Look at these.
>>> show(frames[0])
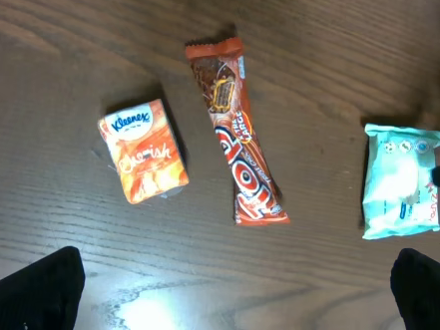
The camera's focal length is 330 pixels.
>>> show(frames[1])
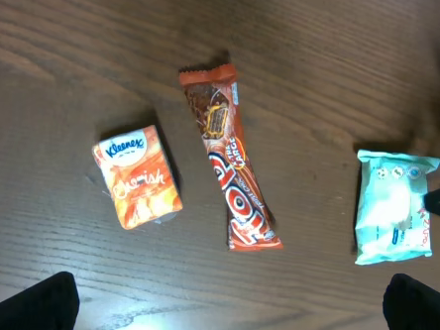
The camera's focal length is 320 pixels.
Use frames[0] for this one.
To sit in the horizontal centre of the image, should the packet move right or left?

left

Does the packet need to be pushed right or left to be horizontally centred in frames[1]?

left

